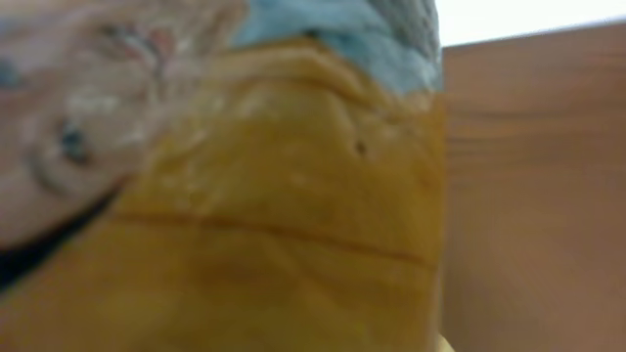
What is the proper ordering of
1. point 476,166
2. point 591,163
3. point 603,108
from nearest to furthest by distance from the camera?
point 476,166 < point 591,163 < point 603,108

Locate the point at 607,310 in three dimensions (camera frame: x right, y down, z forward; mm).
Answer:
(295, 135, 313)

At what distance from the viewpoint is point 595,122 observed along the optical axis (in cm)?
37.6

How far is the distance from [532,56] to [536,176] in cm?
15.8

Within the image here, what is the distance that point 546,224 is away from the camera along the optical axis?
32.8 centimetres

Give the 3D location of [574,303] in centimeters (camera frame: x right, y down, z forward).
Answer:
(26.0, 12.7, 30.9)

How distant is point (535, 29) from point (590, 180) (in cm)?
19.5

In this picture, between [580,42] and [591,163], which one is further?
[580,42]

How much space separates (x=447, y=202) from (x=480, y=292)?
89 millimetres

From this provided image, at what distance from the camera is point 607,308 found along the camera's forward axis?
12.34 inches

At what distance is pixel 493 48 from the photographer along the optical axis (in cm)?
38.1

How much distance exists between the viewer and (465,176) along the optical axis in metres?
0.328

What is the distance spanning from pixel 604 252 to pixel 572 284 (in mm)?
56

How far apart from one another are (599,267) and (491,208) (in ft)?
0.420

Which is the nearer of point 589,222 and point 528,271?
point 528,271

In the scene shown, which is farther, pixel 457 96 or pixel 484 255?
pixel 457 96

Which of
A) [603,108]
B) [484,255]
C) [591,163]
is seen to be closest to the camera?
[484,255]

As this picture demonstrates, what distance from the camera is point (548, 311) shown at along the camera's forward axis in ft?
0.993

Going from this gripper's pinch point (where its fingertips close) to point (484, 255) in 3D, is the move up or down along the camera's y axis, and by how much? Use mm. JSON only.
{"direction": "down", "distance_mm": 44}

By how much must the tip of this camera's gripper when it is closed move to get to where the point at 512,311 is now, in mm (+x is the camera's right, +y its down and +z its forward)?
(191, 95, 202)

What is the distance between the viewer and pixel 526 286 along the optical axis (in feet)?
1.004

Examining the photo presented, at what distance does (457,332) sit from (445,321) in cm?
1.4

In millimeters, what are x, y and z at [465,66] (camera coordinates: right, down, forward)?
(180, -125, 366)

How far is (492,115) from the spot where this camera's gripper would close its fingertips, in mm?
346

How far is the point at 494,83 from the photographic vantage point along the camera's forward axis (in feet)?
1.204

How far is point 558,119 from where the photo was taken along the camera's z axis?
1.209ft
